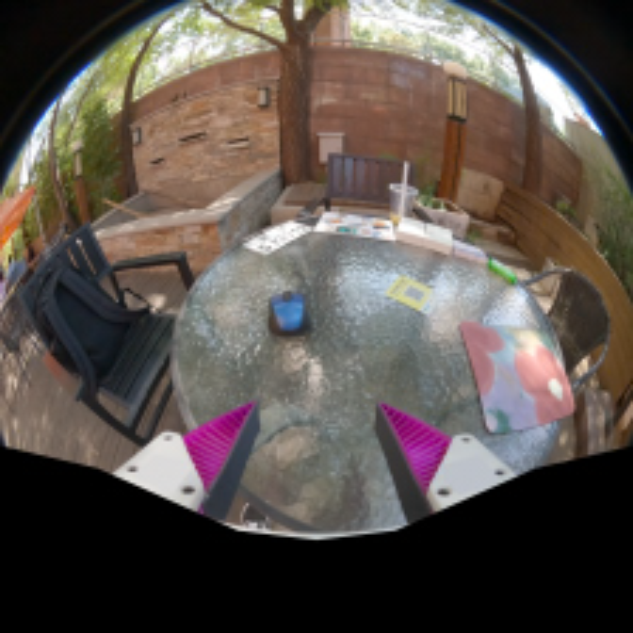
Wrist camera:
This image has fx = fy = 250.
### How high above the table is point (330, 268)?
0 centimeters.

